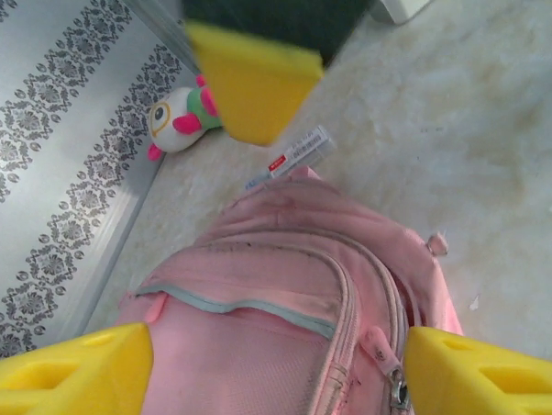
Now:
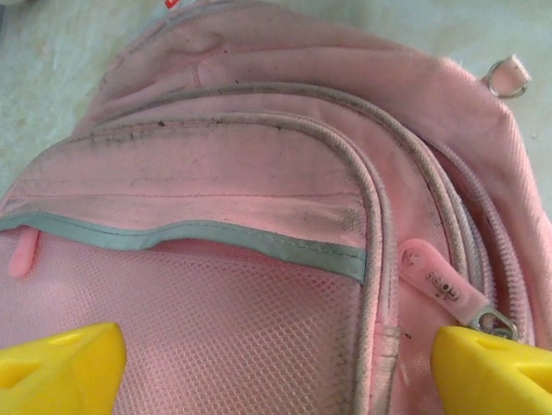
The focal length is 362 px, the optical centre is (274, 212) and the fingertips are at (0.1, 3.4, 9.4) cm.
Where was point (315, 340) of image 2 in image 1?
[301, 369]
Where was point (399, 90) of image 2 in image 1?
[384, 243]
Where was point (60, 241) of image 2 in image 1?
[179, 304]
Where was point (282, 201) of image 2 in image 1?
[301, 295]
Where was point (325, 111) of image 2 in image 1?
[341, 248]
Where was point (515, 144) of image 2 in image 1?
[437, 282]
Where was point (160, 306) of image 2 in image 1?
[225, 347]
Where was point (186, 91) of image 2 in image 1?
[268, 226]
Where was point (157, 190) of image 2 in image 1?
[238, 282]
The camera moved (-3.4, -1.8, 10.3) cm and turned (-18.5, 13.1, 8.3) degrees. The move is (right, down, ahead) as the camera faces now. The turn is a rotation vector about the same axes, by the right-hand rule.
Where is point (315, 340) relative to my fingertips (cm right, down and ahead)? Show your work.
Match in image 1: (301, 369)
Lens distortion: small
Without the rotation = (301, 369) rotated by (18.5, -13.1, -8.3) degrees = (231, 244)
Parallax in y = 244 - 340 = -96 px
Pixels from centre = 244 - 212 = 32 px
Depth = (focal length · move down - pixels from centre · move ahead) / parallax = (362 · (-1.8) - 32 · 10.3) / (-96) = (-651.6 - 329.6) / (-96) = -981.2 / (-96) = 10.2 cm
Right of the camera = (x - centre x) · depth / focal length = (315 - 274) · 10.2 / 362 = 1.2 cm
Down from the camera = (y - centre y) · depth / focal length = (340 - 212) · 10.2 / 362 = 3.6 cm
Offset = (right, down, depth) - fingertips = (1.2, 3.6, 10.2) - (0.1, 3.4, 9.4) = (1.1, 0.2, 0.8) cm
Between the fingers? maybe
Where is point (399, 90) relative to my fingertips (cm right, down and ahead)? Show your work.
Match in image 1: (384, 243)
Lens distortion: small
Without the rotation = (384, 243) rotated by (18.5, -13.1, -8.3) degrees = (294, 115)
Parallax in x = 294 - 399 = -105 px
Pixels from centre = 294 - 274 = 20 px
Depth = (focal length · move right - pixels from centre · move ahead) / parallax = (362 · (-3.4) - 20 · 10.3) / (-105) = (-1230.8 - 206) / (-105) = -1436.8 / (-105) = 13.7 cm
Right of the camera = (x - centre x) · depth / focal length = (399 - 274) · 13.7 / 362 = 4.7 cm
Down from the camera = (y - centre y) · depth / focal length = (90 - 212) · 13.7 / 362 = -4.6 cm
Offset = (right, down, depth) - fingertips = (4.7, -4.6, 13.7) - (0.1, 3.4, 9.4) = (4.6, -8.0, 4.3) cm
Between the fingers? no
